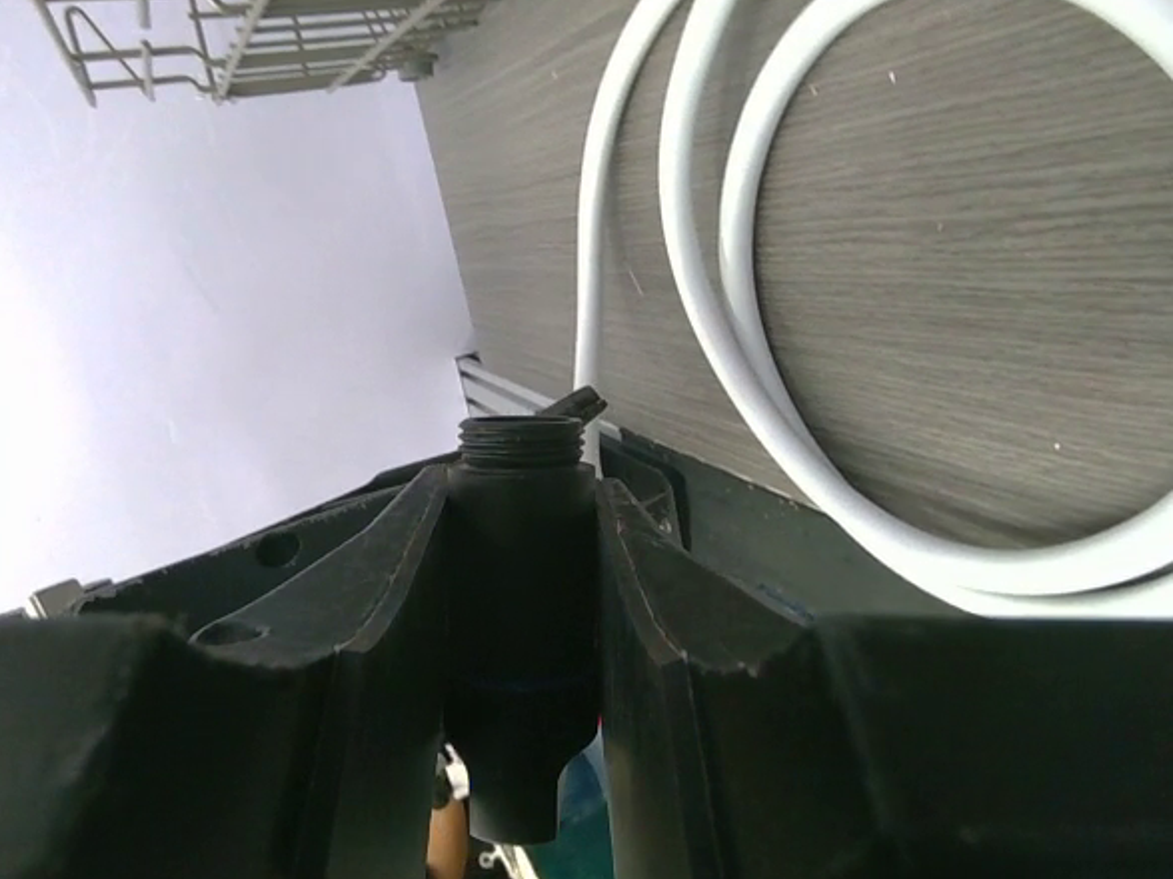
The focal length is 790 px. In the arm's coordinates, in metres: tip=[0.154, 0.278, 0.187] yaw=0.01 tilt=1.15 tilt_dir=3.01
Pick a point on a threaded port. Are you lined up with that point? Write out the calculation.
Threaded port: at (500, 444)
Where the gripper would land if lowered straight down: (1126, 295)
Error right in the picture ~ 0.003 m
Error up in the picture ~ 0.020 m, after correcting for the viewing angle (in raw pixels, the point is below the landing spot)
Picture right, in the arm's axes = (cos(yaw), sin(yaw)) = (cos(0.01), sin(0.01)) = (1.000, 0.010)
Picture up, in the arm's axes = (-sin(yaw), cos(yaw)) = (-0.010, 1.000)
Move = error right * picture right + error up * picture up = 0.003 * (1.000, 0.010) + 0.020 * (-0.010, 1.000) = (0.003, 0.020) m
Goal = tip + move = (0.154, 0.278) + (0.003, 0.020) = (0.157, 0.298) m
Distance to move = sqrt(0.003**2 + 0.020**2) = 0.02022 m
Lined up (within 0.02 m)? 0.02022 >= 0.02, so no
